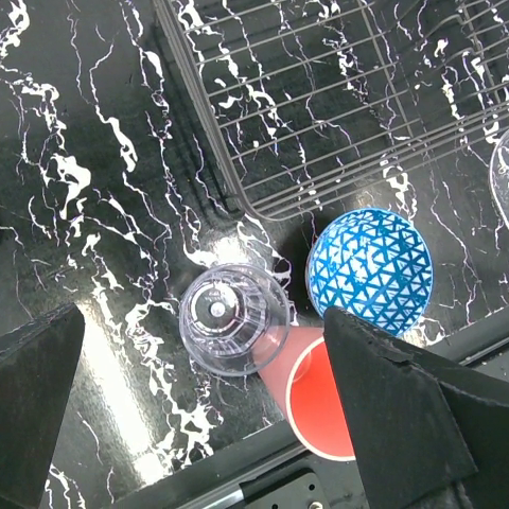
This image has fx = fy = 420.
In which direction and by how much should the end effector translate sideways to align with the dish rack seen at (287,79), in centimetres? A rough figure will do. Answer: 8 centimetres right, approximately.
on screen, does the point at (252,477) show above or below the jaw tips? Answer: The point at (252,477) appears below the jaw tips in the picture.
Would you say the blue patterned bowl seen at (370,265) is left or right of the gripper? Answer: I'm going with right.
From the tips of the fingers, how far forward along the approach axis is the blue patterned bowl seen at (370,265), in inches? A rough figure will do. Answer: The blue patterned bowl seen at (370,265): 6 inches.
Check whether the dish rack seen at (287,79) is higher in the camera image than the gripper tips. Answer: Yes.
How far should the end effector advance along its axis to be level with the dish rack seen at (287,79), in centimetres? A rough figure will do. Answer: 32 centimetres more.
